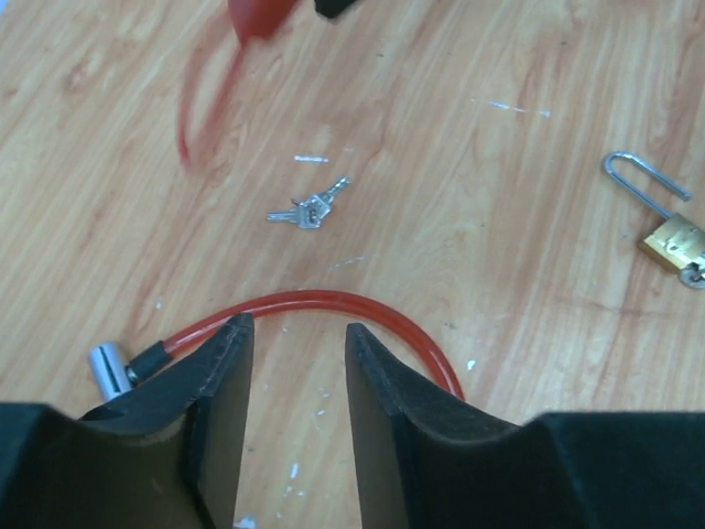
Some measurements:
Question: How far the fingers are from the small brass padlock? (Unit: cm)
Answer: The fingertips are 26.0 centimetres from the small brass padlock.

